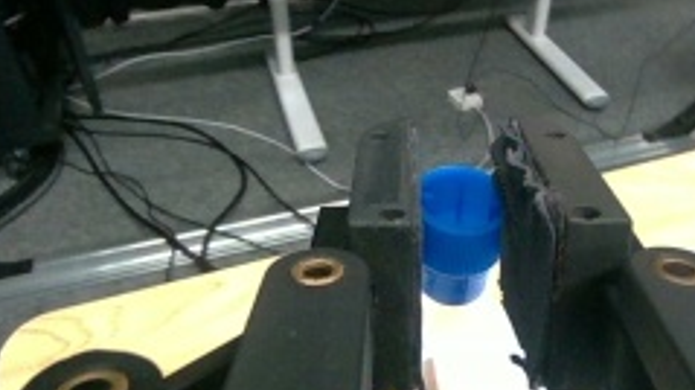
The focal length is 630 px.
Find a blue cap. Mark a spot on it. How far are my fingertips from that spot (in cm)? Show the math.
Where the fingertips would meet: at (454, 194), depth ≈ 11.4 cm
Blue cap: at (458, 187), depth ≈ 10.0 cm
Ahead = object depth - fingertip depth = 10.0 - 11.4 = -1.4 cm
Right of the fingertips ≈ -0.1 cm
Down from the fingertips ≈ -0.2 cm
Total distance = √(ahead² + right² + down²) = √((-1.4)² + (-0.1)² + (-0.2)²) = 1.4 cm
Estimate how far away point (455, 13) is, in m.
2.06
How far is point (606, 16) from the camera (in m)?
2.06
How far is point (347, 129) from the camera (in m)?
1.53
